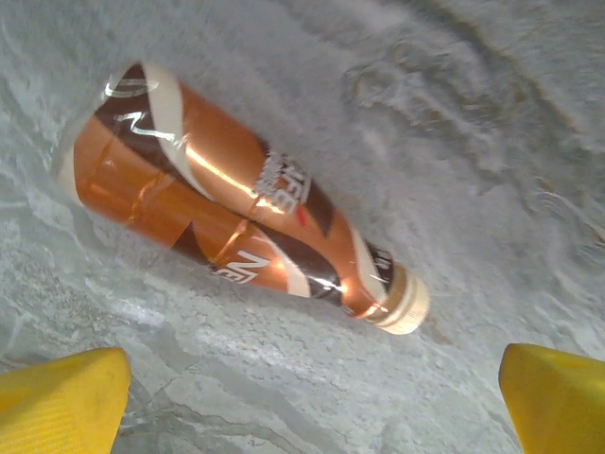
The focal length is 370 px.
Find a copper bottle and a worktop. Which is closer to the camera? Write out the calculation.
Copper bottle: at (236, 213), depth ~ 12.9 cm
Worktop: at (473, 113), depth ~ 20.0 cm
Compare the depths: 12.9 < 20.0
Closer to the camera: copper bottle
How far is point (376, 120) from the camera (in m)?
0.19
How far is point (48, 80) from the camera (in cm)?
16.5
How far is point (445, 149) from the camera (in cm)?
20.1
